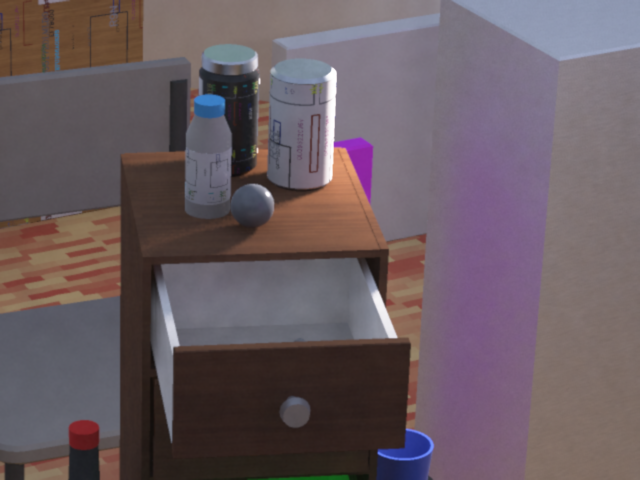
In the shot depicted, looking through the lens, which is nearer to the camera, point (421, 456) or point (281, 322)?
point (281, 322)

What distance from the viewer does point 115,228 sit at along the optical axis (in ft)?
16.971

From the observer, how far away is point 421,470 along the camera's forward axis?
275.0 centimetres

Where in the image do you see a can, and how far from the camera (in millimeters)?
(301, 124), 2424 millimeters

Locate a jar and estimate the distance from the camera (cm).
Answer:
(240, 97), 244.6 cm

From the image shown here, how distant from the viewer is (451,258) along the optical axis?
3.857m

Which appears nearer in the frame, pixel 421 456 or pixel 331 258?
pixel 331 258

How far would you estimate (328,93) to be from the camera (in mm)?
2424

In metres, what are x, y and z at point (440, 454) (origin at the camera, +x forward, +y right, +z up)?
(4.001, 0.199, -0.354)

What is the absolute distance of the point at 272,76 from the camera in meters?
2.425

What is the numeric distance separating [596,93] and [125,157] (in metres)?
1.204

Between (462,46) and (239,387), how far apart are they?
1626 mm

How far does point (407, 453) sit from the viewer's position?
2.804 metres

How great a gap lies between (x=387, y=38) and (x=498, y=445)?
4.420 feet

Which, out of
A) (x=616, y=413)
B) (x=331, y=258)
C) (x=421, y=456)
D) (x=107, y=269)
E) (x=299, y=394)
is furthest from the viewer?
(x=107, y=269)

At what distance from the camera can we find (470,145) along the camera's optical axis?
374.7 cm

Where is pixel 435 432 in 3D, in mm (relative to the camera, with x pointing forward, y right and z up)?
(4002, 191, -318)

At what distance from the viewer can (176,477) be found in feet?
7.860

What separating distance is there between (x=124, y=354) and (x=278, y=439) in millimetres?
404
